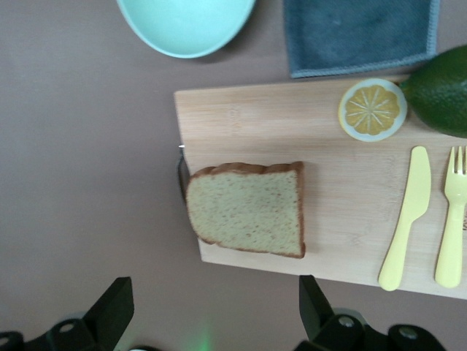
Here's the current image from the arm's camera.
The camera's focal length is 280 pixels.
The distance separating the slice at [245, 208] from the fingertips is 169 millimeters.
The distance separating the plate at [182, 28] from the fingertips is 238 millimeters.
